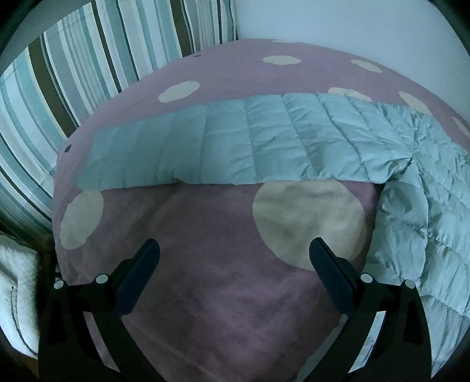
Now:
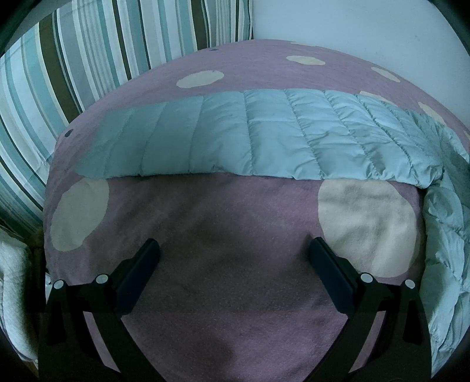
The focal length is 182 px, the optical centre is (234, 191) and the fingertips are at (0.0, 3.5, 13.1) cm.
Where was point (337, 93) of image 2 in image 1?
[295, 96]
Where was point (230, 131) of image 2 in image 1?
[188, 146]
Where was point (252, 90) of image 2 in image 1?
[216, 102]
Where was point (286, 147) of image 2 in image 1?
[231, 157]
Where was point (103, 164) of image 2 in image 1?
[97, 179]
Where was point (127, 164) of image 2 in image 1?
[114, 178]
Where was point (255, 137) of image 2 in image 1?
[206, 150]
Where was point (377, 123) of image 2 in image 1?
[333, 122]
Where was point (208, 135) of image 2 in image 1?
[172, 150]
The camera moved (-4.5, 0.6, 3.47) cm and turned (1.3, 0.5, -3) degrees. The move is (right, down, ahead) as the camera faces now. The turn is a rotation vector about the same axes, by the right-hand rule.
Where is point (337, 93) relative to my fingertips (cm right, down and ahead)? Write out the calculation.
Same point in image 1: (295, 96)
Lens distortion: too large to triangulate
Estimated depth ≈ 18.6 cm
Right of the camera ≈ 13.5 cm
Down from the camera ≈ -12.9 cm
Offset = (right, down, depth) - fingertips = (13.5, -12.9, 18.6) - (0.0, 3.5, 13.1) = (13.5, -16.4, 5.5) cm
If I closed now, would that point be between the fingertips? no
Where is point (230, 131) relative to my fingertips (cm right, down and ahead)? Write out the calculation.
Same point in image 1: (188, 146)
Lens distortion: small
With the camera's turn undone = (188, 146) rotated by (-1.3, -0.5, 3) degrees = (189, 148)
Disparity in x = 189 - 230 = -41 px
Pixels from centre = 189 - 234 = -45 px
Depth = (focal length × move right - pixels from centre × move ahead) / disparity = (182 × (-4.5) - (-45) × 3.47) / (-41) = (-819 - (-156.15)) / (-41) = -662.85 / (-41) = 16.2 cm
Right of the camera ≈ -0.4 cm
Down from the camera ≈ -5.6 cm
Offset = (right, down, depth) - fingertips = (-0.4, -5.6, 16.2) - (0.0, 3.5, 13.1) = (-0.4, -9.1, 3.1) cm
If I closed now, would that point be between the fingertips? no
